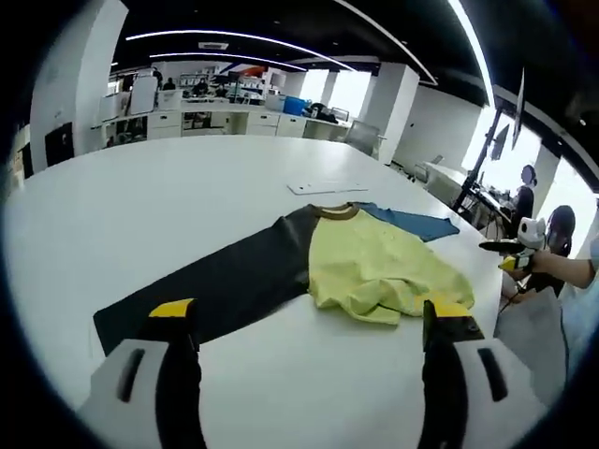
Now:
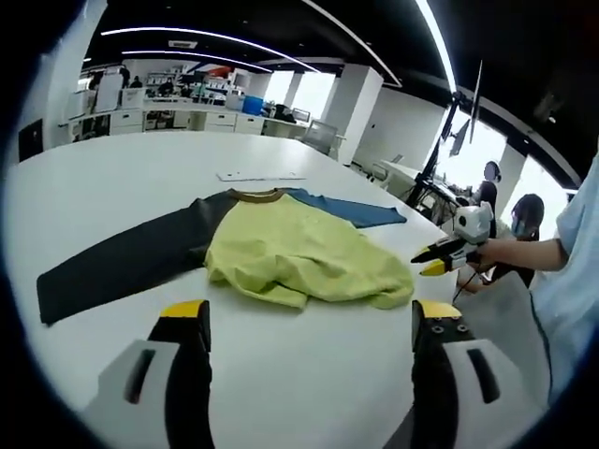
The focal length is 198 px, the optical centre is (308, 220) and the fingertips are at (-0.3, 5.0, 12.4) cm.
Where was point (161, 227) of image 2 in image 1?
[251, 250]
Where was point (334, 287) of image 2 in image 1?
[420, 304]
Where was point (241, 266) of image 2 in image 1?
[351, 292]
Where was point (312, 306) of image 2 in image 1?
[403, 322]
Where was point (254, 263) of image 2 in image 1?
[361, 288]
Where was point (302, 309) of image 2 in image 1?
[396, 325]
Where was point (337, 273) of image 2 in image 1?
[421, 291]
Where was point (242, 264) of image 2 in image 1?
[352, 290]
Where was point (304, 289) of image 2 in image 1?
[399, 308]
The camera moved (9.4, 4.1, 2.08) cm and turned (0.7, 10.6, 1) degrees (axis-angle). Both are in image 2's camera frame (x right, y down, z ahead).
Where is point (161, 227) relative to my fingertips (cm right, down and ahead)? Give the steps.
In image 1: (251, 250)
Lens distortion: too large to triangulate
Depth by eye ≈ 25.2 cm
Right of the camera ≈ -23.6 cm
Down from the camera ≈ 1.2 cm
Offset = (right, down, depth) - fingertips = (-23.6, 1.2, 25.2) - (-0.3, 5.0, 12.4) = (-23.3, -3.8, 12.8) cm
Between the fingers? no
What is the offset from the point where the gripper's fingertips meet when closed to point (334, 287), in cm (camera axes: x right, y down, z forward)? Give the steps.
In image 1: (420, 304)
Lens distortion: too large to triangulate
Depth by eye ≈ 25.5 cm
Right of the camera ≈ 3.5 cm
Down from the camera ≈ 9.1 cm
Offset = (right, down, depth) - fingertips = (3.5, 9.1, 25.5) - (-0.3, 5.0, 12.4) = (3.8, 4.1, 13.1) cm
Between the fingers? no
